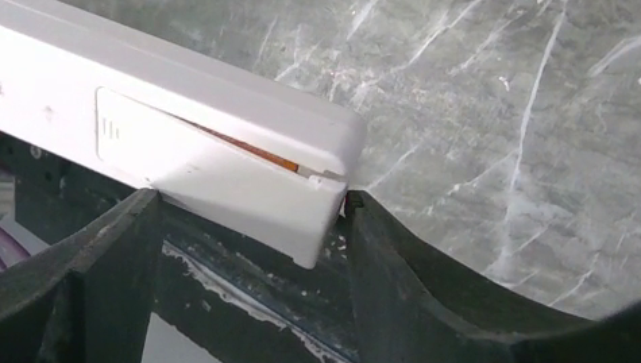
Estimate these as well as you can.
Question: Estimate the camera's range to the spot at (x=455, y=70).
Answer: Around 240 mm.

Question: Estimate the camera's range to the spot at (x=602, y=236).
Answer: Around 236 mm.

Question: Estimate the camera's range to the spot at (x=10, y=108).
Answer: Around 142 mm.

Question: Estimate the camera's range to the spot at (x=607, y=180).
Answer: Around 228 mm.

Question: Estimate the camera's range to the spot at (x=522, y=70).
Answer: Around 229 mm.

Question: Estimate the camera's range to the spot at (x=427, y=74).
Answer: Around 246 mm.

